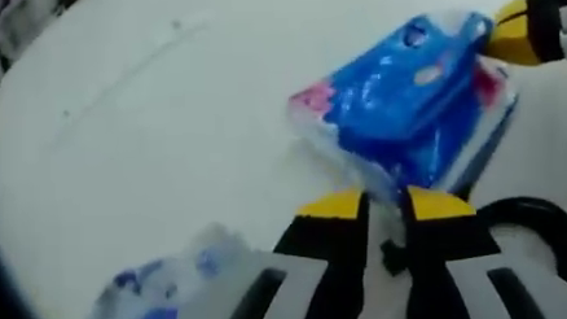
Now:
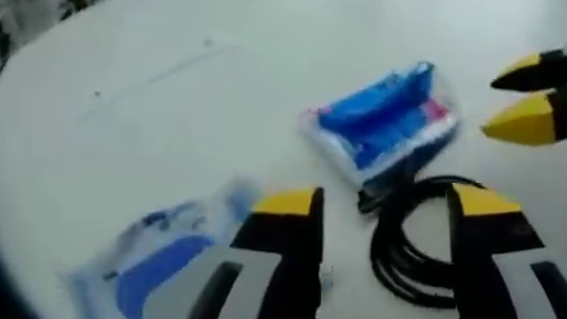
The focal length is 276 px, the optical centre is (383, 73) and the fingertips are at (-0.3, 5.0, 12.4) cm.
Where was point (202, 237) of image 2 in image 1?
[178, 310]
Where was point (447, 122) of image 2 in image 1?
[505, 102]
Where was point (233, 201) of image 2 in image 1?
[205, 262]
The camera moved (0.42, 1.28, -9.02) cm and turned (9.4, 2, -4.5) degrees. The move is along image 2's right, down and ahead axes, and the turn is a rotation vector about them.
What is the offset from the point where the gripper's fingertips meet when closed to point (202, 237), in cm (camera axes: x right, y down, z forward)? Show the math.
In image 1: (178, 310)
Lens distortion: too large to triangulate
Depth ~ 13.7 cm
Right of the camera ~ -12.8 cm
Down from the camera ~ 11.6 cm
From the fingertips = (right, down, depth) - fingertips = (-12.8, 11.6, 13.7) - (-0.3, 5.0, 12.4) = (-12.5, 6.6, 1.3) cm
Between the fingers? no
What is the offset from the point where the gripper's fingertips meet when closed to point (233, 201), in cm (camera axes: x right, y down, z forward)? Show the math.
In image 1: (205, 262)
Lens distortion: too large to triangulate
Depth ~ 16.6 cm
Right of the camera ~ -11.1 cm
Down from the camera ~ 9.5 cm
From the fingertips = (right, down, depth) - fingertips = (-11.1, 9.5, 16.6) - (-0.3, 5.0, 12.4) = (-10.8, 4.5, 4.2) cm
Between the fingers? no
